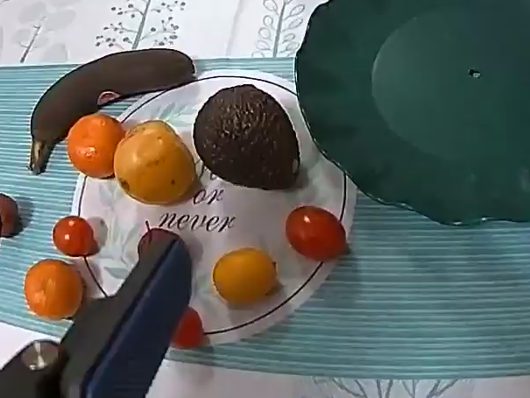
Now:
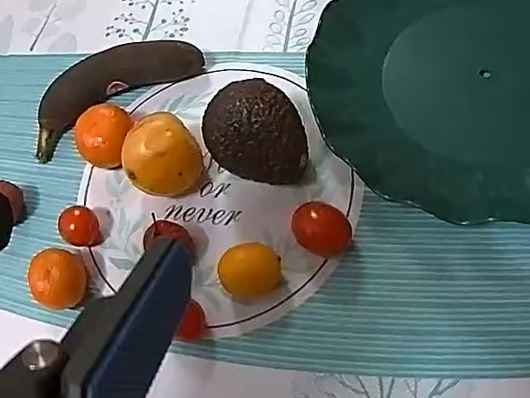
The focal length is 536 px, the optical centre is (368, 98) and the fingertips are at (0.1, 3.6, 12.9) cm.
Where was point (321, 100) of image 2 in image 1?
[311, 104]
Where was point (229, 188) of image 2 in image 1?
[222, 194]
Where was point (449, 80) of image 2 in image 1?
[440, 81]
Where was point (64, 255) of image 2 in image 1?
[59, 266]
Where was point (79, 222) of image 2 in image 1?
[73, 232]
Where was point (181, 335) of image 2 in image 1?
[178, 342]
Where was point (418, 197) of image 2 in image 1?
[411, 199]
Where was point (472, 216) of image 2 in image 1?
[466, 217]
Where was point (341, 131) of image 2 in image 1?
[332, 135]
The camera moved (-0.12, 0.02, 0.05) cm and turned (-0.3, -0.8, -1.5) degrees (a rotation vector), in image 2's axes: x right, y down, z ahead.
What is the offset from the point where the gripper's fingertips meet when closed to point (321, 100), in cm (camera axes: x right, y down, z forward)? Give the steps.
Match in image 1: (311, 104)
Lens distortion: small
With the camera's turn undone = (311, 104) rotated by (0.3, 0.8, 1.5) degrees = (318, 100)
Parallax in x = 318 − 321 = -3 px, too small to triangulate
Depth by eye ≈ 34.6 cm
Right of the camera = (x − centre x) × depth / focal length = (321 − 368) × 34.6 / 536 = -3.0 cm
Down from the camera = (y − centre y) × depth / focal length = (100 − 98) × 34.6 / 536 = 0.1 cm
Offset = (right, down, depth) − fingertips = (-3.0, 0.1, 34.6) − (0.1, 3.6, 12.9) = (-3.1, -3.5, 21.7) cm
Is that point where the fingertips would close? no
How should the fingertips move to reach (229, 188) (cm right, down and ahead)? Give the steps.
Match in image 1: (222, 194)
Lens distortion: small
With the camera's turn undone = (222, 194) rotated by (0.3, 0.8, 1.5) degrees = (228, 187)
Parallax in x = 228 − 229 = -1 px, too small to triangulate
Depth by eye ≈ 33.9 cm
Right of the camera ≈ -9.0 cm
Down from the camera ≈ 5.8 cm
Offset = (right, down, depth) − fingertips = (-9.0, 5.8, 33.9) − (0.1, 3.6, 12.9) = (-9.1, 2.2, 21.0) cm
Is that point where the fingertips would close? no
